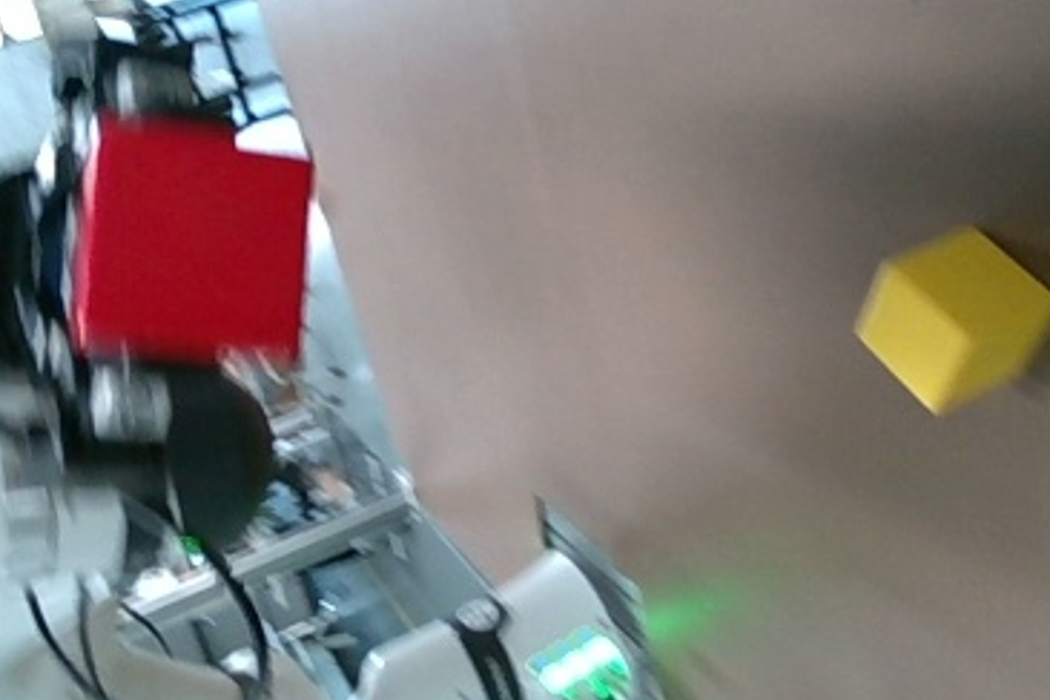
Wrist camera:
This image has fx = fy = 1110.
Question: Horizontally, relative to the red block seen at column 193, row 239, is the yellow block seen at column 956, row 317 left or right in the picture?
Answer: Right.

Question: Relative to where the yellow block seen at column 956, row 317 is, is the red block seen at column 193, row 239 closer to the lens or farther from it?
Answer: Closer.

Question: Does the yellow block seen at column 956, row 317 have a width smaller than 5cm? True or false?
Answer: False.

